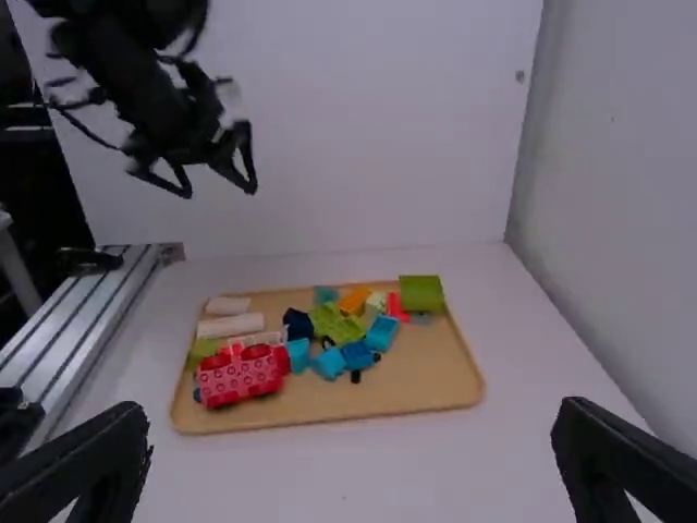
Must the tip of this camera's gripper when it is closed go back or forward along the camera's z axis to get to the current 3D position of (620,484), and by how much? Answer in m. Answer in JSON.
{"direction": "back", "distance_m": 0.022}

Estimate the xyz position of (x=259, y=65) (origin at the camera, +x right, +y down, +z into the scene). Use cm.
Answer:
(-14.0, -31.2, 66.1)

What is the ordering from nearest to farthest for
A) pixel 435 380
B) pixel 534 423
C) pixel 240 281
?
1. pixel 534 423
2. pixel 435 380
3. pixel 240 281

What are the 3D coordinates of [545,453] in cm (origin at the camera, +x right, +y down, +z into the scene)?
(20.8, 19.9, 45.1)

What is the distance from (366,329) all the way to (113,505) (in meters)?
0.532

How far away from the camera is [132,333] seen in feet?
2.090

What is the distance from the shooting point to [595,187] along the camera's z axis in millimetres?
588

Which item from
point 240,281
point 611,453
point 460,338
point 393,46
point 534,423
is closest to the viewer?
point 611,453

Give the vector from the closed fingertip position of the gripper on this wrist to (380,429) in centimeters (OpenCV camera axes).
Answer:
(3.4, 15.0, 38.7)

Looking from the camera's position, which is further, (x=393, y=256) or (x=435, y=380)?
(x=393, y=256)

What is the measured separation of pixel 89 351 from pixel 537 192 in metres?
0.740

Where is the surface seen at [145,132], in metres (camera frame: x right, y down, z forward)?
(-0.197, -0.129, 0.409)

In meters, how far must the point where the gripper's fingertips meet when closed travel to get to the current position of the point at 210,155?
0.373

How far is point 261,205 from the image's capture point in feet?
2.560

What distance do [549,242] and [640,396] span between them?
286 millimetres

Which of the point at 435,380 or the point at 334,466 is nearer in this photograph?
the point at 334,466

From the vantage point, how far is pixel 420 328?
0.626 metres

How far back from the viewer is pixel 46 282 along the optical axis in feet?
5.027

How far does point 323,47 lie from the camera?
0.653 m

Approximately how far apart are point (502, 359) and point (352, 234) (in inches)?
14.57

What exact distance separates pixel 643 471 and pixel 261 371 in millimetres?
479

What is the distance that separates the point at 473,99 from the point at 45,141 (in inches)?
64.02

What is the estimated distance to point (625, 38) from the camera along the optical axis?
51.6 cm

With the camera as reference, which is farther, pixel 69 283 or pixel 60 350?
pixel 69 283

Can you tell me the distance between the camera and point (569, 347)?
0.588 meters

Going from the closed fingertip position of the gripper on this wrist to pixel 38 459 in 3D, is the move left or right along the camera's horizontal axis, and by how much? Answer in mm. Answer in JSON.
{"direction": "left", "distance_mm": 50}

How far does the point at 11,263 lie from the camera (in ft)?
3.409
